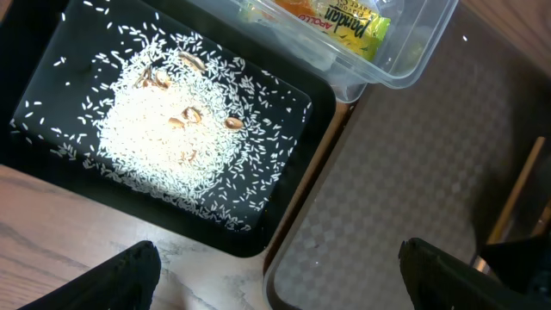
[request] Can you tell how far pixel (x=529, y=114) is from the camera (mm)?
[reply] 364mm
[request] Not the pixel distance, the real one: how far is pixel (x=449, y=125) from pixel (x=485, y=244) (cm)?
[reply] 17.2cm
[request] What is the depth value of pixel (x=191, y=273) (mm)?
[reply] 299mm
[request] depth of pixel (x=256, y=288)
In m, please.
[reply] 0.315m
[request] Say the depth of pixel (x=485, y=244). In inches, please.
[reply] 14.6in
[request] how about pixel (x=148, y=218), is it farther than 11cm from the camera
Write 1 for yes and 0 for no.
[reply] 1
